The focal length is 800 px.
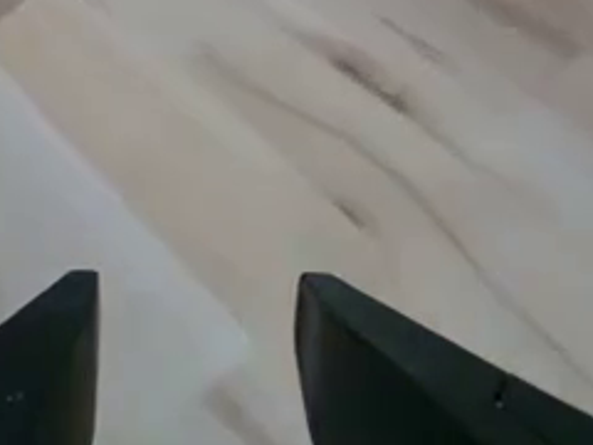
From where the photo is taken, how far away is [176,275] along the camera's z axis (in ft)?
0.764

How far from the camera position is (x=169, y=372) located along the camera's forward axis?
22.2cm

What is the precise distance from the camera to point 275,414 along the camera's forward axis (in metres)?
0.218

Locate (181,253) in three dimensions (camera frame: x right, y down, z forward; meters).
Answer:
(-0.034, 0.009, 0.236)

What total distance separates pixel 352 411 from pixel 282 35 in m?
0.192

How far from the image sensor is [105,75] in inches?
10.28

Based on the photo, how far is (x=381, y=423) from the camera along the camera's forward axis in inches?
3.28

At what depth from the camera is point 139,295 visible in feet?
0.757

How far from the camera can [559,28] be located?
0.857ft

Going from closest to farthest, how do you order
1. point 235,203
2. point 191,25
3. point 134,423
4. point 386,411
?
point 386,411 → point 134,423 → point 235,203 → point 191,25

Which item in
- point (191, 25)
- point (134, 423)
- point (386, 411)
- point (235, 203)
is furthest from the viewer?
point (191, 25)

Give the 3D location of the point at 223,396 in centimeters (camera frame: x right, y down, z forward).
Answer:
(-2.0, 4.7, 21.9)

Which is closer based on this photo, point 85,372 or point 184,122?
point 85,372

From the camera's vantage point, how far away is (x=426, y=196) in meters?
0.241

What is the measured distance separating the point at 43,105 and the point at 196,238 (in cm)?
7.3

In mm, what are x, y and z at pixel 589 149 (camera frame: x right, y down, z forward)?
(79, -21, 245)

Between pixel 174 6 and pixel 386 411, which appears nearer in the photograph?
pixel 386 411

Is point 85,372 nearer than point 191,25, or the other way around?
point 85,372

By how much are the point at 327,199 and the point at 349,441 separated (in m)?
0.153

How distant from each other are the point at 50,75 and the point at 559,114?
158 mm

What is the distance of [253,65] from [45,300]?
180 mm

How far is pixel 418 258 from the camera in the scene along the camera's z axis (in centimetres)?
23.3

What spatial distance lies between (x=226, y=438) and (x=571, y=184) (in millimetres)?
118
